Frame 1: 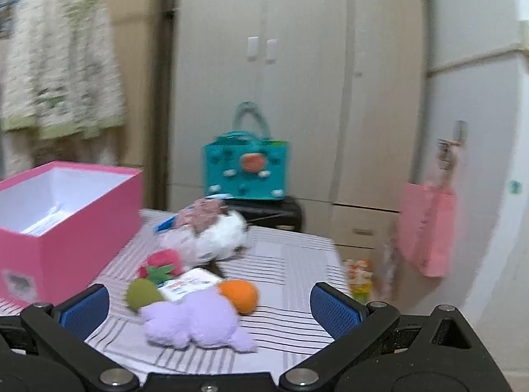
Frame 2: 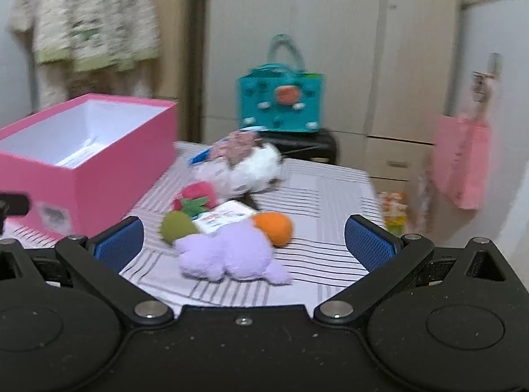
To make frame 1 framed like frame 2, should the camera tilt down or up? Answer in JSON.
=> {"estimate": "down"}
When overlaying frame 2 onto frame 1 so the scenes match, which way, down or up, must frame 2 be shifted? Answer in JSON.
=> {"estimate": "down"}
